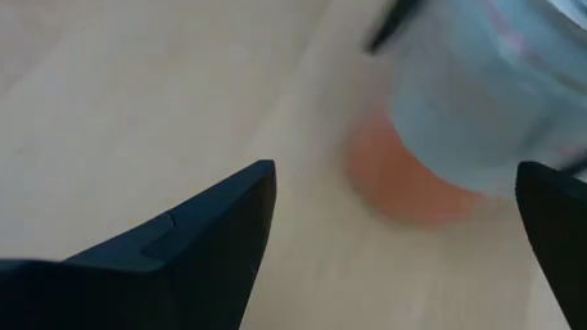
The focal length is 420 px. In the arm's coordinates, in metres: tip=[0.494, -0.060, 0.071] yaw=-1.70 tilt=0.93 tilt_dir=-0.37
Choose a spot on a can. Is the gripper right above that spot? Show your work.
Can: at (554, 40)
Going straight down, the gripper lands at: (327, 240)
Gap right in the image ≈ 0.027 m
Gap up in the image ≈ 0.024 m
Image right, in the arm's axes = (cos(yaw), sin(yaw)) = (cos(-1.70), sin(-1.70)) = (-0.129, -0.992)
Image up, in the arm's axes = (-sin(yaw), cos(yaw)) = (0.992, -0.129)
Move = gap right × image right + gap up × image up = 0.027 × (-0.129, -0.992) + 0.024 × (0.992, -0.129) = (0.020, -0.030) m
Goal = tip + move = (0.494, -0.060) + (0.020, -0.030) = (0.514, -0.090) m
Length of the move = √(0.020² + (-0.030)²) = 0.036 m
Lined up (within 0.02 m)? 0.036 ≥ 0.02, so no
